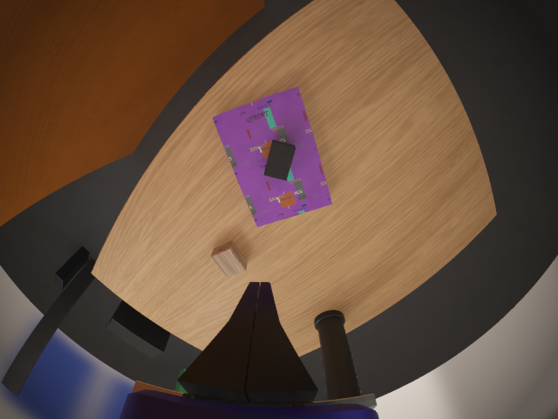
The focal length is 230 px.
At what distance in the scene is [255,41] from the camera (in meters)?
0.897

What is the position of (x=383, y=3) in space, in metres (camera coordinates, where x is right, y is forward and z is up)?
(0.196, 0.272, 0.386)

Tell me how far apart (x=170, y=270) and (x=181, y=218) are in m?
0.160

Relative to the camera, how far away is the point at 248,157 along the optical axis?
0.382 meters

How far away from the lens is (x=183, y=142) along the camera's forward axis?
38.7cm

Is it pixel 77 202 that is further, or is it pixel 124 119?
pixel 77 202

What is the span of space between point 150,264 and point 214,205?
26.0 cm

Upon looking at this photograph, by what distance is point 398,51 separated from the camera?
1.029ft

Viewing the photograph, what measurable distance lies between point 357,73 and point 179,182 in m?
0.394

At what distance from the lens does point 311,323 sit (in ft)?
1.986

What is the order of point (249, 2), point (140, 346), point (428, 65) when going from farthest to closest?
point (140, 346), point (249, 2), point (428, 65)

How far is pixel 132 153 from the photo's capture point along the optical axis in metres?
1.109

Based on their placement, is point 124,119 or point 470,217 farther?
point 124,119

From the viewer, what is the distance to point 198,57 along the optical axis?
0.840 meters

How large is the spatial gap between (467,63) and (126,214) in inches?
73.12

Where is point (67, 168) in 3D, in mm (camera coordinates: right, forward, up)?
(-769, 566, 147)

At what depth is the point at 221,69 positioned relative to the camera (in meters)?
0.954
